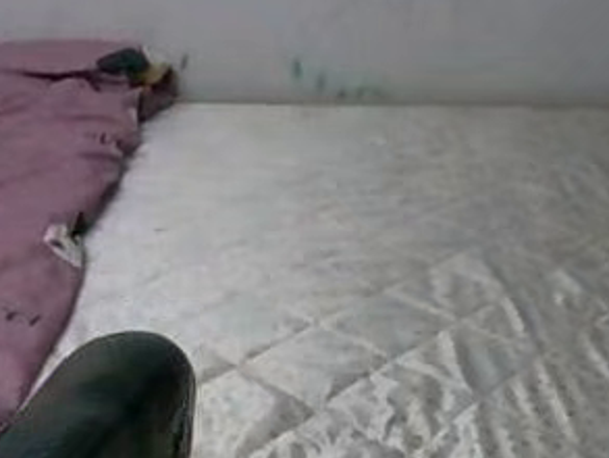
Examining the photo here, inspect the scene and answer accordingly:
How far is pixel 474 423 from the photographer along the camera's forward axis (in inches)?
25.93

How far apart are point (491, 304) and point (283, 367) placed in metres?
0.23

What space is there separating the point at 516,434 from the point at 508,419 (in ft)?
0.06

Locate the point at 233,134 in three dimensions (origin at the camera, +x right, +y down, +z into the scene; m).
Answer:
(-0.101, -0.136, 1.296)

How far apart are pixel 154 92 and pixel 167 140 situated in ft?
0.45

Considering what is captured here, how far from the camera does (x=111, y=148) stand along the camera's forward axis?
116.6cm

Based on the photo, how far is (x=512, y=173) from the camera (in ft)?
3.78

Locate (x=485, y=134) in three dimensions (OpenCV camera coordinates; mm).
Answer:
(274, -142, 1293)

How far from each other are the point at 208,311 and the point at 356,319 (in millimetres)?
143

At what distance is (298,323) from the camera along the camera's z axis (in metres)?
0.81

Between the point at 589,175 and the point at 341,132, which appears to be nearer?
the point at 589,175

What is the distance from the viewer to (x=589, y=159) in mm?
1198

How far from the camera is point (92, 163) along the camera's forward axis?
111.1cm

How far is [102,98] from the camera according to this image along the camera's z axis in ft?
4.20

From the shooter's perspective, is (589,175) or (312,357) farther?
(589,175)

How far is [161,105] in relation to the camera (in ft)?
4.61

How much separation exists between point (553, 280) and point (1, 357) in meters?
0.53

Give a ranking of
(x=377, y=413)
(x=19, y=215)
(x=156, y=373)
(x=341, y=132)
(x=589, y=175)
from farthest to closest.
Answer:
1. (x=341, y=132)
2. (x=589, y=175)
3. (x=19, y=215)
4. (x=377, y=413)
5. (x=156, y=373)

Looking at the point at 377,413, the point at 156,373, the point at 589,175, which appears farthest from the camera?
the point at 589,175

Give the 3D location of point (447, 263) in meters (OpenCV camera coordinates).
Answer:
(0.155, 0.037, 0.914)

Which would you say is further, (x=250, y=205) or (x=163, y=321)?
(x=250, y=205)

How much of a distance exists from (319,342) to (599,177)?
0.55 meters

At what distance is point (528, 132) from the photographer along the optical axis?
1.30m
